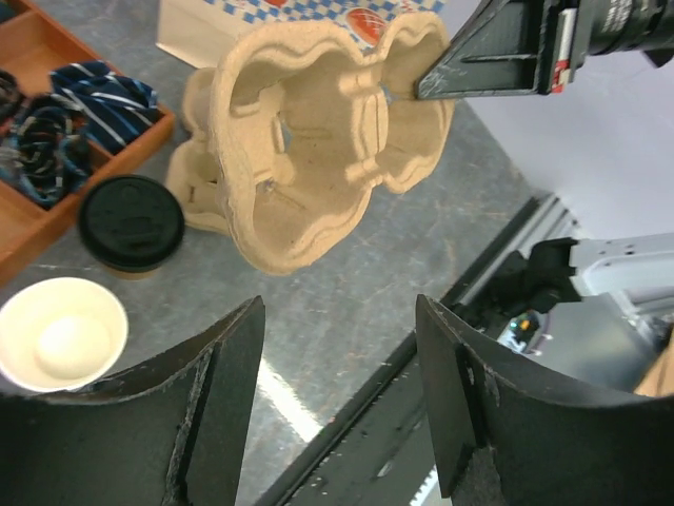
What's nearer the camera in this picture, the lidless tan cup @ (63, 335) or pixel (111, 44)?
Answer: The lidless tan cup @ (63, 335).
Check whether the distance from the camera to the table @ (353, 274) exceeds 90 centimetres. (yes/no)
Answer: No.
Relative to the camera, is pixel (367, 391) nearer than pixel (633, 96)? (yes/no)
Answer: Yes.
